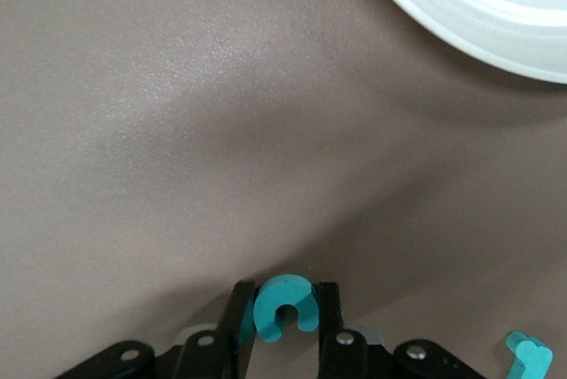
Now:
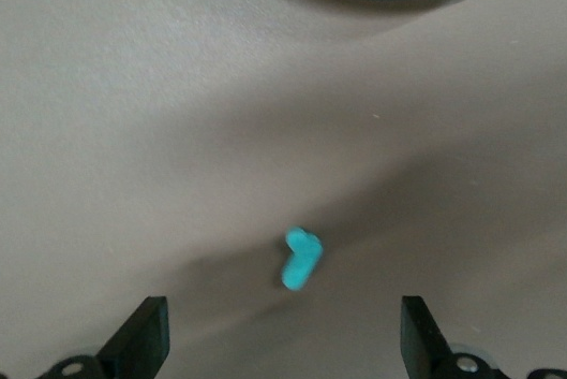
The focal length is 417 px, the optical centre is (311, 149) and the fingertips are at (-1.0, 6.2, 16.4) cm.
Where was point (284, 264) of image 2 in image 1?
[508, 376]
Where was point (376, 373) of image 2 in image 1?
out of view
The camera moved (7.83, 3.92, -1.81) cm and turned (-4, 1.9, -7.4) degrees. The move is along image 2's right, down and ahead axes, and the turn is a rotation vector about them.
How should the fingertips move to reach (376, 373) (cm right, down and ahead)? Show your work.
Match in image 1: out of view, so can't triangulate
Depth by eye ≈ 20.7 cm
Right of the camera = (x − centre x) × depth ÷ focal length = (376 − 311) × 20.7 ÷ 417 = 3.2 cm
Down from the camera = (y − centre y) × depth ÷ focal length = (373 − 149) × 20.7 ÷ 417 = 11.1 cm
Offset = (right, down, depth) − fingertips = (3.2, 11.1, 20.7) − (-1.0, 6.2, 16.4) = (4.2, 4.9, 4.3) cm
Would the fingertips close on that exact spot? no
